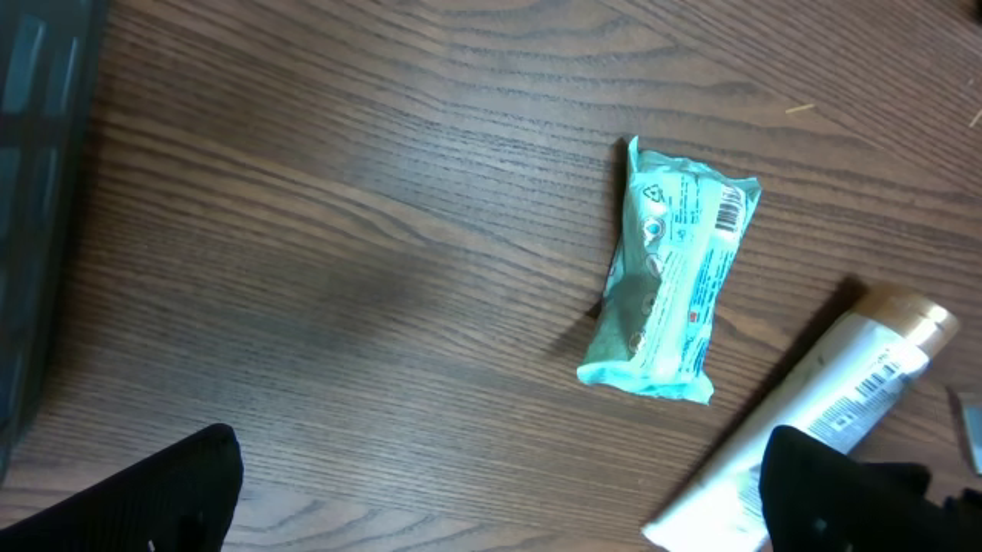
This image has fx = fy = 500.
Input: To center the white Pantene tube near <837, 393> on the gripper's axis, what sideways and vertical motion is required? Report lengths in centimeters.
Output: 19.8 centimeters right, then 11.3 centimeters down
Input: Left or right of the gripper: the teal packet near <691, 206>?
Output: right
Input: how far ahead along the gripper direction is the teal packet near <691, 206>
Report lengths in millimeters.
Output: 161 millimeters
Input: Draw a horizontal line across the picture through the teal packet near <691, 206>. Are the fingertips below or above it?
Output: below
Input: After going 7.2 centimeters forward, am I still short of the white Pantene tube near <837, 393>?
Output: yep
